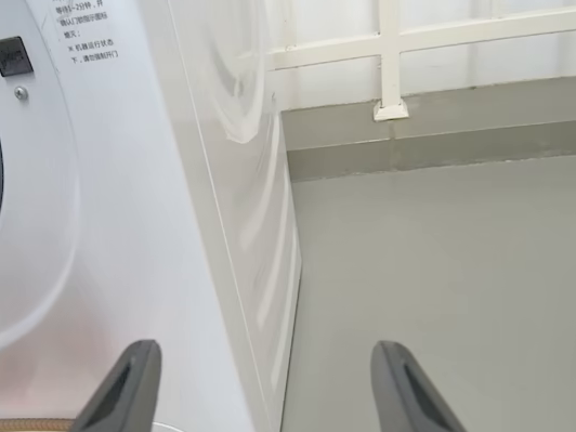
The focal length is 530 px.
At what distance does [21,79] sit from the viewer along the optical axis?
1.168 ft

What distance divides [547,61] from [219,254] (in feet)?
3.937

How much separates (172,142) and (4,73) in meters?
0.125

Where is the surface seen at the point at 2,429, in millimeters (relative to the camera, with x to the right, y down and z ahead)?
(-301, 225, 513)

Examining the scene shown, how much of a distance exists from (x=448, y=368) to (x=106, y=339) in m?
0.449

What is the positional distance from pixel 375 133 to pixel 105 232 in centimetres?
89.1

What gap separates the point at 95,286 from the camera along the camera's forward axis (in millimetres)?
416

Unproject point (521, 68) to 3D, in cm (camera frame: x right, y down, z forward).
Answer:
(56.1, -35.1, 135.3)

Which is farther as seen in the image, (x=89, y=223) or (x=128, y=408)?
(x=89, y=223)

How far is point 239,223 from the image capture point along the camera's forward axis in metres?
0.502

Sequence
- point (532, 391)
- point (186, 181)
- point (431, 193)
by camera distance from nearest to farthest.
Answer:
1. point (186, 181)
2. point (532, 391)
3. point (431, 193)

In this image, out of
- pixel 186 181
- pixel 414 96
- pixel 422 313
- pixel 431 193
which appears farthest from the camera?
pixel 414 96

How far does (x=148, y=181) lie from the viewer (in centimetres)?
36.7

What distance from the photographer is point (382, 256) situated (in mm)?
943

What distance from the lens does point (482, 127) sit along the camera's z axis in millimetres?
1180

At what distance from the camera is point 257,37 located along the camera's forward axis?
652 millimetres

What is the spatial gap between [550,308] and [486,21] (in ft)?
2.282

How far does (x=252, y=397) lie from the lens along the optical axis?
1.650ft

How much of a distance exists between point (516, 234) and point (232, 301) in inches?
25.97

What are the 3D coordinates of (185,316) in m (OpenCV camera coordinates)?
(-0.085, 0.084, 0.427)

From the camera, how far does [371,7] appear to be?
1218mm

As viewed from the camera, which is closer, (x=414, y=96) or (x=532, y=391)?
(x=532, y=391)

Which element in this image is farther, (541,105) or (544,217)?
(541,105)
